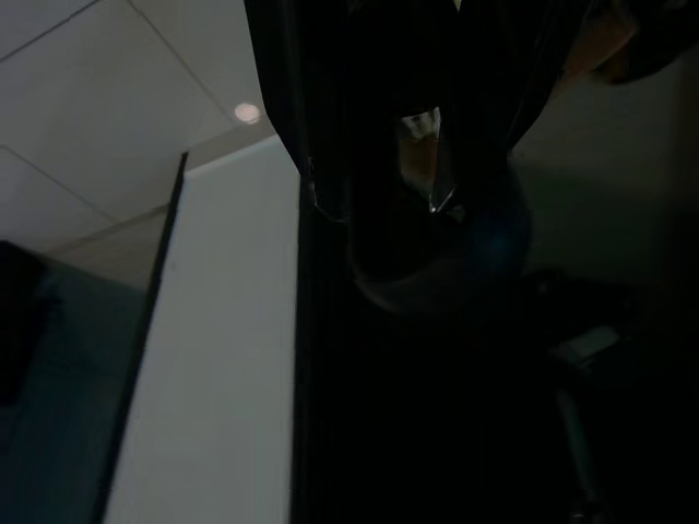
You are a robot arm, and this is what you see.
depth of the point at (x=692, y=138)
I need it in m. about 0.924 metres
Give the depth of the point at (x=108, y=483) relative to the camera. I need it in m. about 0.595 metres
the depth at the point at (x=234, y=191) in m? about 0.807 metres
When you look at this picture and think about how far things are from the camera, which would you say is nearer, the point at (x=546, y=27) or the point at (x=108, y=189)? the point at (x=546, y=27)
Give me the direct distance from the point at (x=108, y=189) to the point at (x=234, y=191). I need it in m. about 0.394 metres
